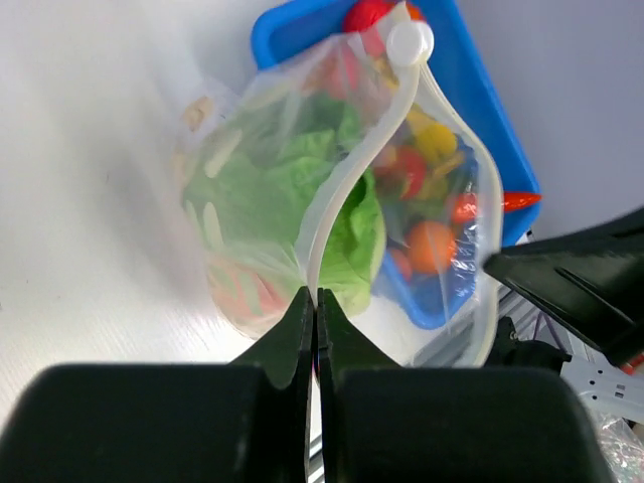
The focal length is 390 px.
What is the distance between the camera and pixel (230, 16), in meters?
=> 0.496
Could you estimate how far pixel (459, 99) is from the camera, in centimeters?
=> 57.0
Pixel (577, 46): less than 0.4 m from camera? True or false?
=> False.
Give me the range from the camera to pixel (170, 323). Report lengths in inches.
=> 17.3
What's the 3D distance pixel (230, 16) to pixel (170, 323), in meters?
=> 0.387
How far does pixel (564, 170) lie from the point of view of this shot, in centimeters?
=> 73.7
